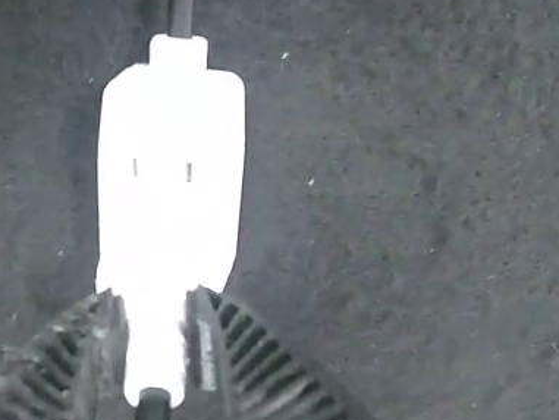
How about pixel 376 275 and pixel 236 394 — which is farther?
pixel 376 275

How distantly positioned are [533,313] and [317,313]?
5.8 centimetres

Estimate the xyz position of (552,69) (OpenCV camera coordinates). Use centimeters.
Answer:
(6.0, -3.1, 15.7)

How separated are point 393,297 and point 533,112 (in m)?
0.05

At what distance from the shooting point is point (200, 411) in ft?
0.58

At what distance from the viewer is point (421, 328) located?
18.0 cm

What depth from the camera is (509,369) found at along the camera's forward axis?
19.1 cm

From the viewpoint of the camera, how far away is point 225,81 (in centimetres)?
14.1

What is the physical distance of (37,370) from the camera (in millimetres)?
96

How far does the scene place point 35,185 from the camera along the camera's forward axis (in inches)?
5.63

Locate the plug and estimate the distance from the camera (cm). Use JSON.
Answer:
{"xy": [156, 363], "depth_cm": 12.5}

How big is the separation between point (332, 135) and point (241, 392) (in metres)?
0.07

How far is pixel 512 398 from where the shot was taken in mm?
196

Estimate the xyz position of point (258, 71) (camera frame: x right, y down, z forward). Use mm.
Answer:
(-4, -30, 143)

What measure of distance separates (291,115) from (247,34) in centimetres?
2.0

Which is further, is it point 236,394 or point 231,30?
point 231,30

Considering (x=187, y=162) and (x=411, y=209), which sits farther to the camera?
(x=411, y=209)

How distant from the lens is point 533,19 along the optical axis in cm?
15.1
